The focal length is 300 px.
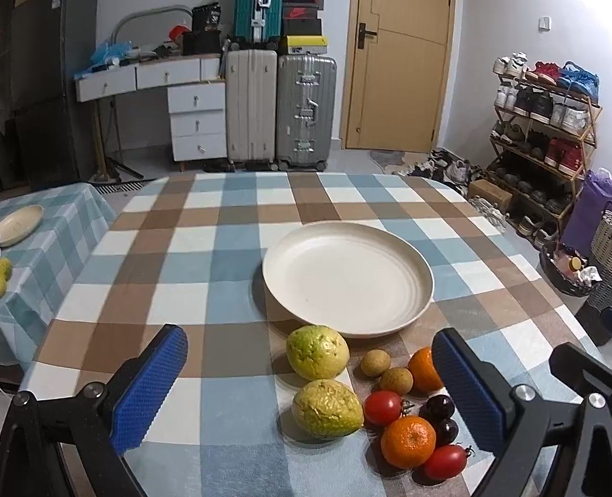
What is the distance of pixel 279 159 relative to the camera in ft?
5.864

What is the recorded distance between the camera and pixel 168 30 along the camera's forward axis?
145.3 cm

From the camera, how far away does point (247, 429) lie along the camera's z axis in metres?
0.195

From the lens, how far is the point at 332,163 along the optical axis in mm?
2040

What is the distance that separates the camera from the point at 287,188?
0.550 m

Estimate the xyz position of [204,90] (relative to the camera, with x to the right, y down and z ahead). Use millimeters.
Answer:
(-578, -888, 1443)

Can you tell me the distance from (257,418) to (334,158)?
209.6 cm

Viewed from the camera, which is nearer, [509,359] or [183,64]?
[509,359]

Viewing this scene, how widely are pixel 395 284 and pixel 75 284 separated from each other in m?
0.403

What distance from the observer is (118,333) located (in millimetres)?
251

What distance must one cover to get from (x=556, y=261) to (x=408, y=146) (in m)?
2.004

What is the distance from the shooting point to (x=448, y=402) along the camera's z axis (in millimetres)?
196

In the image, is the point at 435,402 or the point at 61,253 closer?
the point at 435,402

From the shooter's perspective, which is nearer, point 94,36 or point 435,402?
point 435,402

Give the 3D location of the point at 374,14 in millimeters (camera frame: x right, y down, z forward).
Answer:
(521, -1772, 1700)

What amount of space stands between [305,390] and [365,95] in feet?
7.740

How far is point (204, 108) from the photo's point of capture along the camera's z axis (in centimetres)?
150.6
